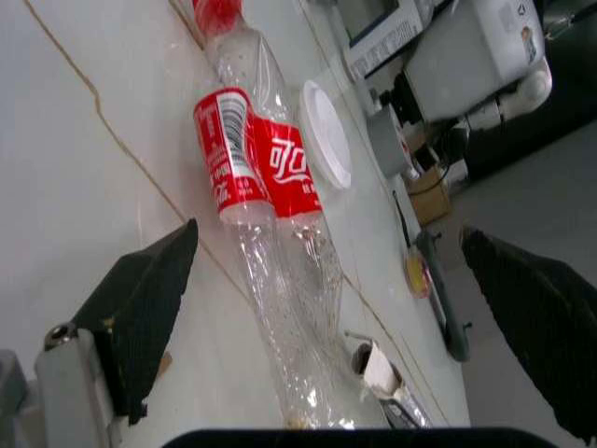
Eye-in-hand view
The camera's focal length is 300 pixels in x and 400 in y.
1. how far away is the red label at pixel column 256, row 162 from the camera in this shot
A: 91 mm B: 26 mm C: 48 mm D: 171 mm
D
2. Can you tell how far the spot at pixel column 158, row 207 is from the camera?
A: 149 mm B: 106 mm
A
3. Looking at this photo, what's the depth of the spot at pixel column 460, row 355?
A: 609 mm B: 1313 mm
A
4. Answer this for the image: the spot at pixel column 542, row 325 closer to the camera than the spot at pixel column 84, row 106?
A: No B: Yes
B
